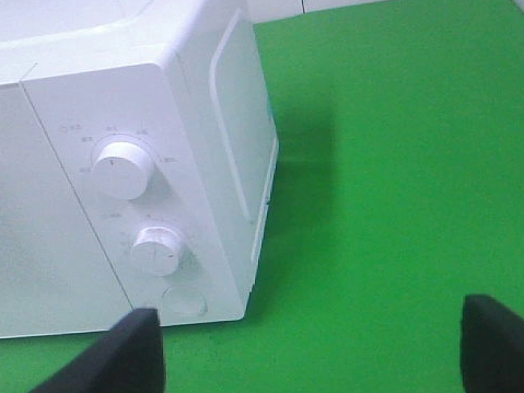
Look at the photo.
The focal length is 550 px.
<question>Can you estimate how wide the round button at x=121, y=172 actually is in millimetres? Number only.</question>
<answer>35</answer>
<question>Estimate how far the microwave at x=114, y=134 lies from the round button at x=121, y=172 in the physical scene. Answer in millimetres. Number only.</question>
<answer>25</answer>
<question>Give me the range from the camera to the round button at x=121, y=172. Answer in millimetres. Number only.</question>
<answer>359</answer>
